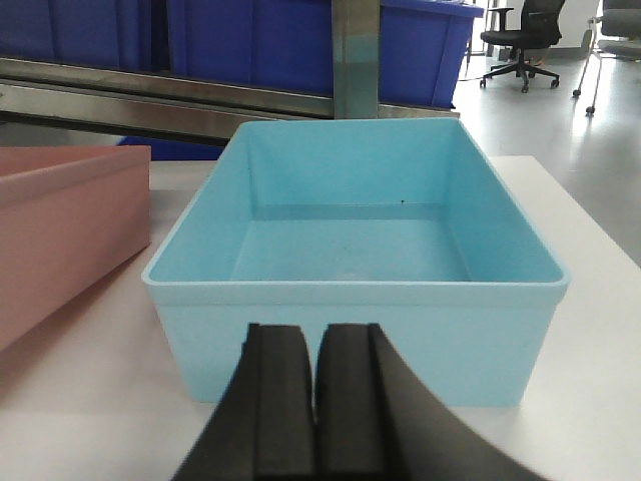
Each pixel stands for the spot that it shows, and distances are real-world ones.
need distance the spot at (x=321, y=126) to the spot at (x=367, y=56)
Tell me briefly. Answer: Straight line: 0.203 m.
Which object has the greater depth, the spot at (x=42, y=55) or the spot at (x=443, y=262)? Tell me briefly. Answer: It would be the spot at (x=42, y=55).
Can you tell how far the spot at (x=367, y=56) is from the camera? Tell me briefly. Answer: The spot at (x=367, y=56) sits about 0.692 m away.
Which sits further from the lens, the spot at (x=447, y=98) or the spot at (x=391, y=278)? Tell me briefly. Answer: The spot at (x=447, y=98) is further.
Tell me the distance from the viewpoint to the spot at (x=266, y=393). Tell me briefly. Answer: Depth: 0.092 m.
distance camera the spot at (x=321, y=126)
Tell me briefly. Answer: 0.547 m.
